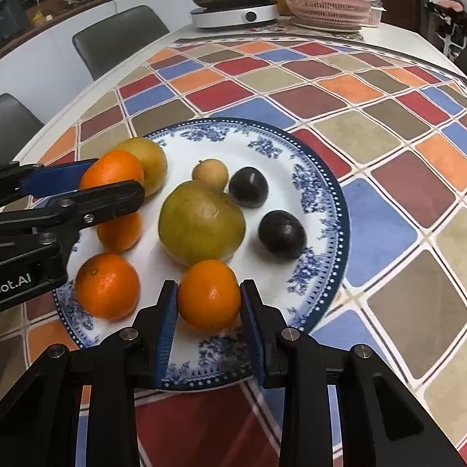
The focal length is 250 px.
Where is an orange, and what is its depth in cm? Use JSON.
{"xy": [209, 295], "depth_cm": 10.4}
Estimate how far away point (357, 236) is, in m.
0.14
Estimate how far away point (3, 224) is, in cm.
7.1
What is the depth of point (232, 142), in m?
0.20
